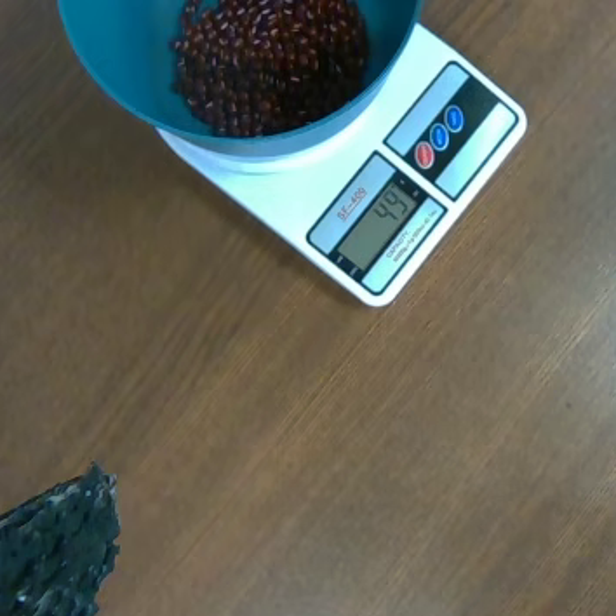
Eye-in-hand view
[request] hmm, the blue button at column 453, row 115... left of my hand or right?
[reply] right
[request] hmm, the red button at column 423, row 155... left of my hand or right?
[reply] right
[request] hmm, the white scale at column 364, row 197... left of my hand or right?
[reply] left
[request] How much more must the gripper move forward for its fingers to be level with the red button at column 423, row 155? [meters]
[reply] around 0.272 meters
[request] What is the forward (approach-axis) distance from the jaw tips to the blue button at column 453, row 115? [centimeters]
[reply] around 28.5 centimeters
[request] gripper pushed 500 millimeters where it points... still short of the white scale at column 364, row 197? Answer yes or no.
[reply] no
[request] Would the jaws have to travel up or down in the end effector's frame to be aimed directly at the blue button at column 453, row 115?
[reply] up
